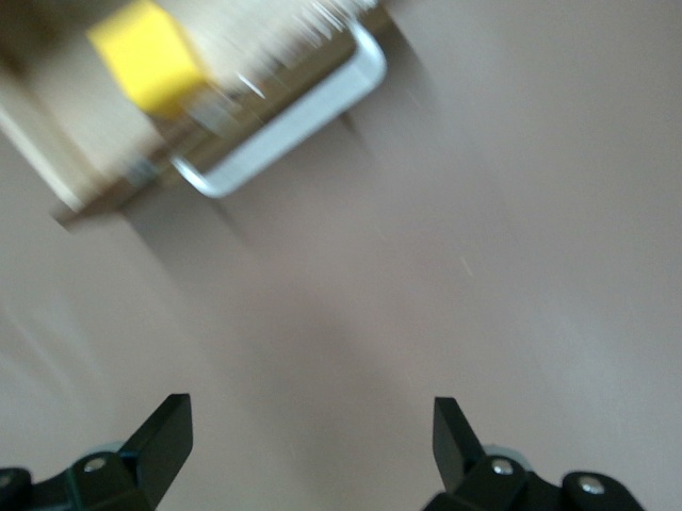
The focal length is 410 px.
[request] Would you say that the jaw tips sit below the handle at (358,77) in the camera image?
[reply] Yes.
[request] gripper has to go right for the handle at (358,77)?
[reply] Yes
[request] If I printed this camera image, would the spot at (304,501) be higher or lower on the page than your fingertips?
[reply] In the camera image, the spot at (304,501) appears lower than the fingertips.
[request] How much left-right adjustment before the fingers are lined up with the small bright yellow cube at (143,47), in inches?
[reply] From here, 4.8 inches left.
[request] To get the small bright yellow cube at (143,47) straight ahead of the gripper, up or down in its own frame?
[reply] Move the gripper up.
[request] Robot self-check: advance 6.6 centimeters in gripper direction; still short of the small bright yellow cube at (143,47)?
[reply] Yes
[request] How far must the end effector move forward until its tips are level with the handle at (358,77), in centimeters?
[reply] About 15.0 centimeters.
